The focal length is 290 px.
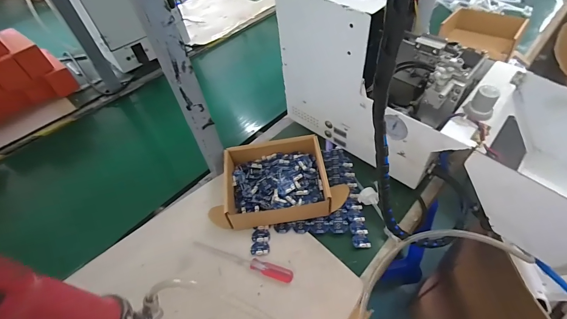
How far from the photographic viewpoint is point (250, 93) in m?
1.308

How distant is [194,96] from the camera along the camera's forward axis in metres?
0.435

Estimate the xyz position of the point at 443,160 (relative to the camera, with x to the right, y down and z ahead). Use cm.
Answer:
(26.1, 0.1, 46.4)

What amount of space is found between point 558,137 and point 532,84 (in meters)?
0.108

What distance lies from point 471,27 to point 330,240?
69.4 cm

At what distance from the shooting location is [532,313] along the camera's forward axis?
457 millimetres

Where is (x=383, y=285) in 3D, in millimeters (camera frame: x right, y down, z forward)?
(380, 475, 1085)

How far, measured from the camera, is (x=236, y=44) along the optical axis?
1205 mm

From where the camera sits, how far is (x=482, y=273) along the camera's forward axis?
567mm

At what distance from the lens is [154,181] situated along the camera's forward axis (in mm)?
1019

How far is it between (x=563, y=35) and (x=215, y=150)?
154.2 cm

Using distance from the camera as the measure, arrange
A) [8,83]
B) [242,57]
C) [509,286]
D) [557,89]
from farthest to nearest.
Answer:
[242,57] > [8,83] > [509,286] > [557,89]

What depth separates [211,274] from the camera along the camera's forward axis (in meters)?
0.438

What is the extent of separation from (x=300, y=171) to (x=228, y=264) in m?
0.189

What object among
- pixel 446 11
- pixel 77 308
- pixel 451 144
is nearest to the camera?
pixel 77 308

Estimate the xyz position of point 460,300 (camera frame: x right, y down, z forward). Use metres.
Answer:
(0.411, 0.327, 0.656)

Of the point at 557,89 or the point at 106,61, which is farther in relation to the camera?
the point at 106,61

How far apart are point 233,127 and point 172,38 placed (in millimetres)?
855

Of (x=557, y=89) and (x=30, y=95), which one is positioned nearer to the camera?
(x=557, y=89)

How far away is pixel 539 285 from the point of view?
0.500 metres

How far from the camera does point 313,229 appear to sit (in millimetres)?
473

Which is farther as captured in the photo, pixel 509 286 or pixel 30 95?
pixel 30 95

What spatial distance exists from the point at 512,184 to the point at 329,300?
0.287m
